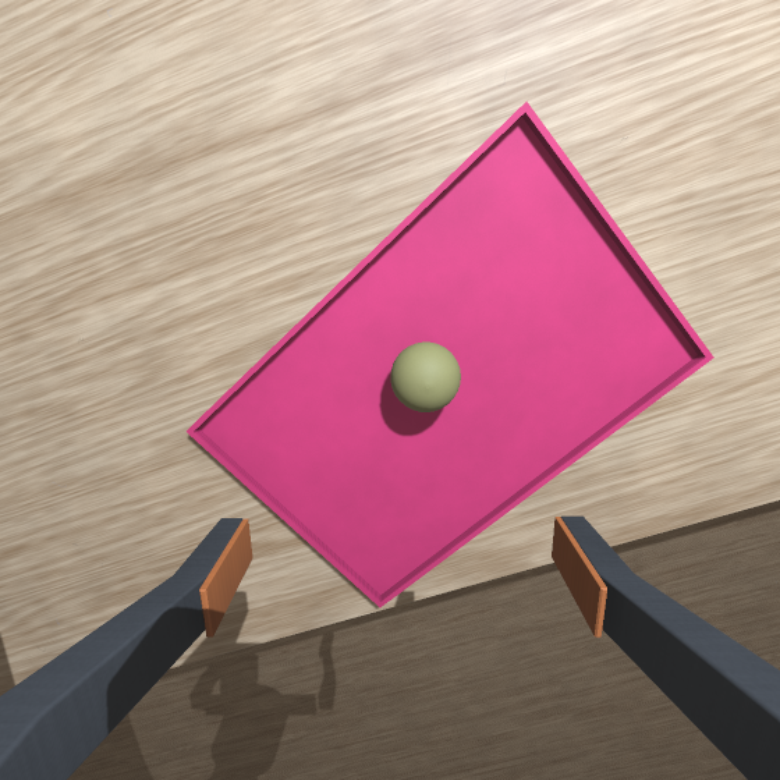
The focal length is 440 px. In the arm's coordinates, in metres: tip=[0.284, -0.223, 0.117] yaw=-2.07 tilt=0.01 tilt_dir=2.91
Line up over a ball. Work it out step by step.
Ball: pixel (425, 376)
Where the gripper would land: (398, 395)
Error right in the picture ≈ 0.015 m
Error up in the picture ≈ 0.024 m
Picture right, in the arm's axes = (cos(yaw), sin(yaw)) = (cos(-2.07), sin(-2.07)) = (-0.479, -0.878)
Picture up, in the arm's axes = (-sin(yaw), cos(yaw)) = (0.878, -0.479)
Move = error right × picture right + error up × picture up = 0.015 × (-0.479, -0.878) + 0.024 × (0.878, -0.479) = (0.014, -0.025) m
Target = tip + move = (0.284, -0.223) + (0.014, -0.025) = (0.298, -0.248) m
Length of the move = √(0.014² + (-0.025)²) = 0.029 m
Lined up before the move (within 0.02 m)? 0.029 ≥ 0.02, so no
